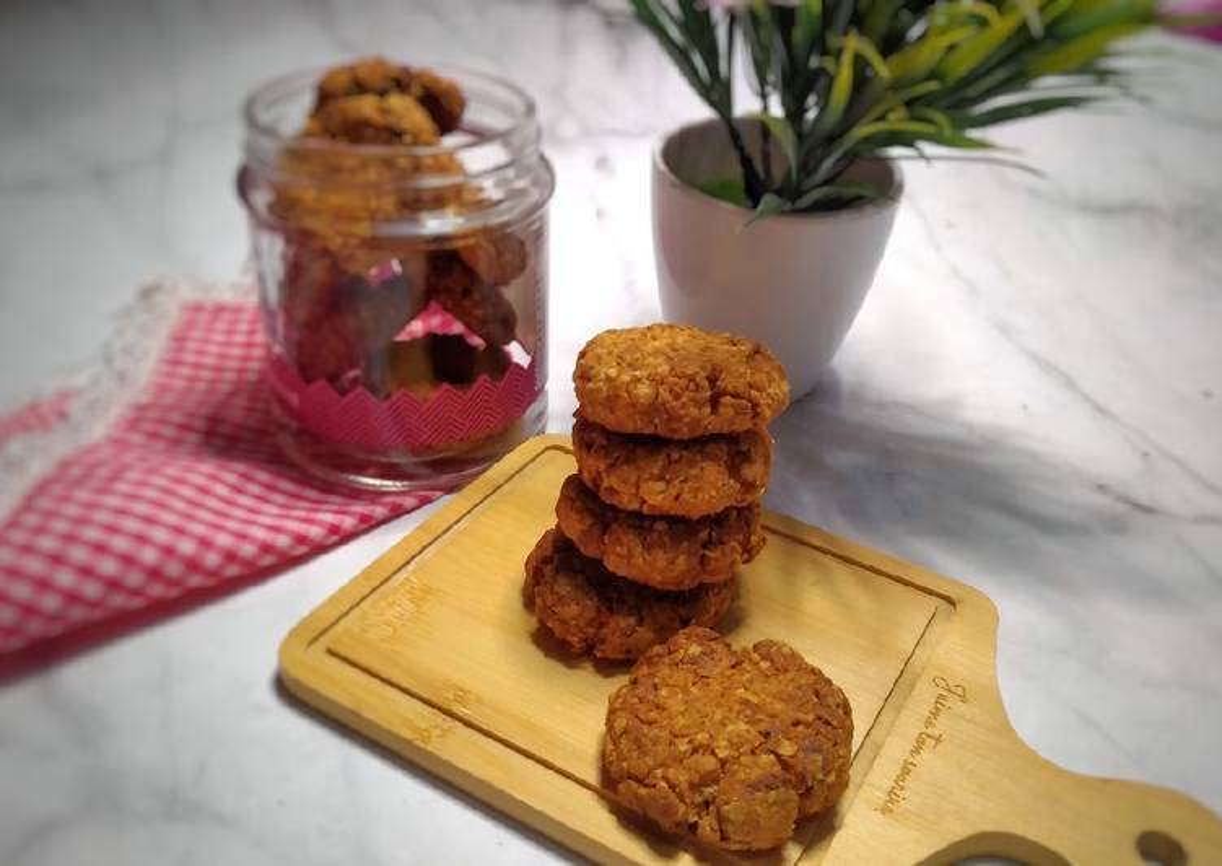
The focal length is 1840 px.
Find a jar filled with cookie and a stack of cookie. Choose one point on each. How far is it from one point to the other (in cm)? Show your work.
Jar filled with cookie: at (401, 267), depth ~ 52.3 cm
Stack of cookie: at (656, 487), depth ~ 44.6 cm
Difference in the image plane ~ 9.3 cm
Depth difference = 52.3 - 44.6 = 7.7 cm
Total distance = sqrt(difference in the image plane**2 + depth difference**2) = sqrt(9.3**2 + 7.7**2) = 12.1 cm
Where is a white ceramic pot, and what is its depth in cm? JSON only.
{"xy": [763, 254], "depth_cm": 52.9}
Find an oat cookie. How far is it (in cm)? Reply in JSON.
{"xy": [726, 741], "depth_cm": 42.3}
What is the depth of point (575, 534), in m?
0.462
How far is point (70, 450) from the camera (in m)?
0.522
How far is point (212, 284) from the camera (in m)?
0.600
